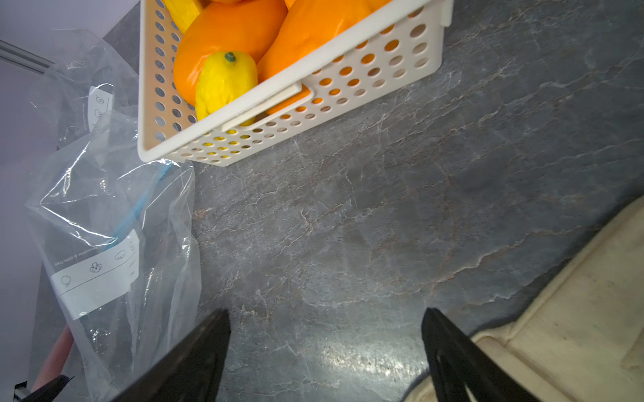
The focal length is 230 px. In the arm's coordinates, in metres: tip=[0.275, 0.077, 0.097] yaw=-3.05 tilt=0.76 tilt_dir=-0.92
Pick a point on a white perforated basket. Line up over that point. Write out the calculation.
White perforated basket: at (387, 57)
Spot straight below the gripper: (375, 285)
Error right in the image ~ 0.025 m
Error up in the image ~ 0.136 m
Image right, in the arm's axes = (cos(yaw), sin(yaw)) = (cos(-3.05), sin(-3.05)) = (-0.996, -0.091)
Image up, in the arm's axes = (-sin(yaw), cos(yaw)) = (0.091, -0.996)
Move = error right * image right + error up * image up = 0.025 * (-0.996, -0.091) + 0.136 * (0.091, -0.996) = (-0.013, -0.138) m
Goal = tip + move = (0.275, 0.077) + (-0.013, -0.138) = (0.262, -0.061) m
Length of the move = sqrt((-0.013)**2 + (-0.138)**2) = 0.139 m
Already lined up (within 0.02 m)? 0.139 >= 0.02, so no
